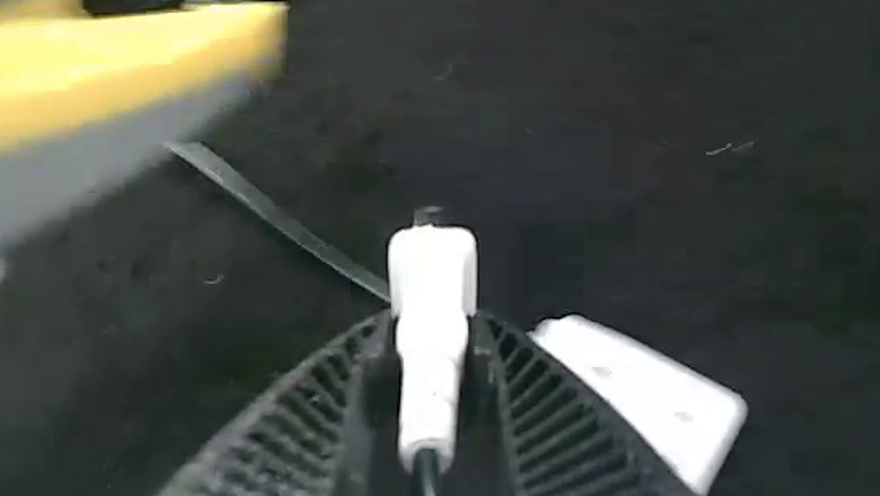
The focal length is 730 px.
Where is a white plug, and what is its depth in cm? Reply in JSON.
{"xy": [430, 342], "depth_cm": 12.3}
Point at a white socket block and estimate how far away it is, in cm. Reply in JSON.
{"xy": [641, 396], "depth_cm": 16.9}
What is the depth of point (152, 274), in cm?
21.0
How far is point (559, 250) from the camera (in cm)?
20.5
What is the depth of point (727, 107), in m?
0.218
